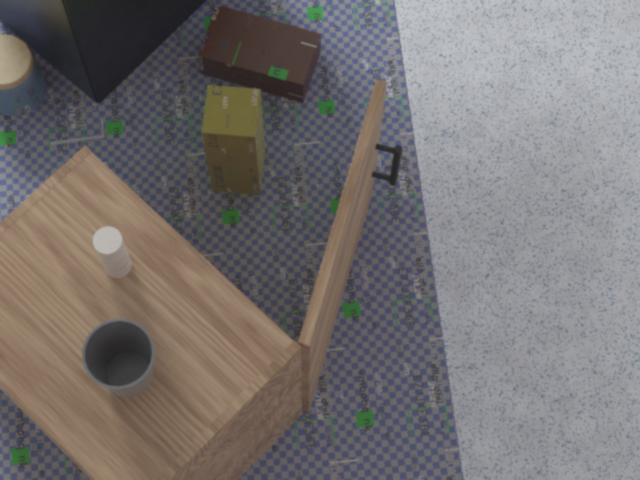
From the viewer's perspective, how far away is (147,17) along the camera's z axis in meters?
1.976

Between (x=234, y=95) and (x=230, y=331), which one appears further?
(x=234, y=95)

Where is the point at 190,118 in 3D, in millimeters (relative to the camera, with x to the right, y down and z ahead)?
(-193, -181, 2038)

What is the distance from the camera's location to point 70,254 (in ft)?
5.197

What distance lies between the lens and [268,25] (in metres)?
2.020

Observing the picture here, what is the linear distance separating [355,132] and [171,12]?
1.067ft

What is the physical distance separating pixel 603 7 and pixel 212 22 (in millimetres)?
1162

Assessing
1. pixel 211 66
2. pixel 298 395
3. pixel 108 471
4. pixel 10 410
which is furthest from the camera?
pixel 211 66

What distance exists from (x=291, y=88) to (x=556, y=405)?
0.941 meters

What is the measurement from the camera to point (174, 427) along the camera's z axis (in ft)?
4.984

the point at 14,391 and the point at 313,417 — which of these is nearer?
the point at 14,391

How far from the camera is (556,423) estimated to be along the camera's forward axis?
2595mm

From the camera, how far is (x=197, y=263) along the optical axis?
5.191 ft

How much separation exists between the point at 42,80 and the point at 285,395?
0.648 meters

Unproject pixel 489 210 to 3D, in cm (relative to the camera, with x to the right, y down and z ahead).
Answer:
(33.8, -5.9, 273.5)

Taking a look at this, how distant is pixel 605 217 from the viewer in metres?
2.733

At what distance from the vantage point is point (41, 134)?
2.027 meters
